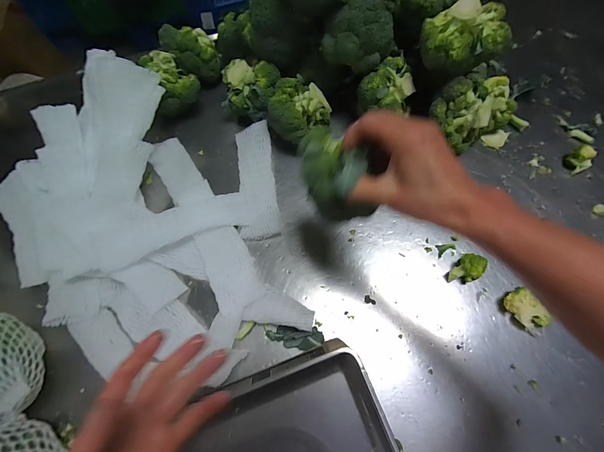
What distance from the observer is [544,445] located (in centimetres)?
37.3

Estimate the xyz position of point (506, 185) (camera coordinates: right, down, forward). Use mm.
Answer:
(377, -74, 526)

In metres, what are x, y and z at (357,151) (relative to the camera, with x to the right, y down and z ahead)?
(0.051, -0.070, 0.267)

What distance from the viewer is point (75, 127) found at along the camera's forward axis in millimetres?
530

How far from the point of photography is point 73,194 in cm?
47.3

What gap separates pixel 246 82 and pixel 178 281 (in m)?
0.380

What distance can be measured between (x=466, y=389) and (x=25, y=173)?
0.815 metres

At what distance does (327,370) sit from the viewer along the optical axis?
12.74 inches

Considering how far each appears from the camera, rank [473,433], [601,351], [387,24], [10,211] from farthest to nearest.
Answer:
[10,211], [387,24], [473,433], [601,351]

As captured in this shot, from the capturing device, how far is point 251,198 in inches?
20.72

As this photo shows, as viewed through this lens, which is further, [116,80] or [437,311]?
[116,80]

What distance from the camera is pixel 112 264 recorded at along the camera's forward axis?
0.427 m

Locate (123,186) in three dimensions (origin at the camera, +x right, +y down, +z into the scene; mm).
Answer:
(-304, -66, 486)

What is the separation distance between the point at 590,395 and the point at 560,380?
4.2cm

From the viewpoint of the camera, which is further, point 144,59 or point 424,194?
point 144,59

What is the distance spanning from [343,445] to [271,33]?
59.6 cm

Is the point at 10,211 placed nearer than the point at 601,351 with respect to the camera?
No

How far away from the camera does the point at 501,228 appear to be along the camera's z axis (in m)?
0.220

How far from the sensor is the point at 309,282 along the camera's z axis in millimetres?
472

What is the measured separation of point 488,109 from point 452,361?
40.7cm

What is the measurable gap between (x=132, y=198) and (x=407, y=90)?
51.9 cm

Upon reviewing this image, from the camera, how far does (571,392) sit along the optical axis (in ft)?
1.273

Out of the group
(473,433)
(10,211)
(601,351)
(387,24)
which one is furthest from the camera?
(10,211)
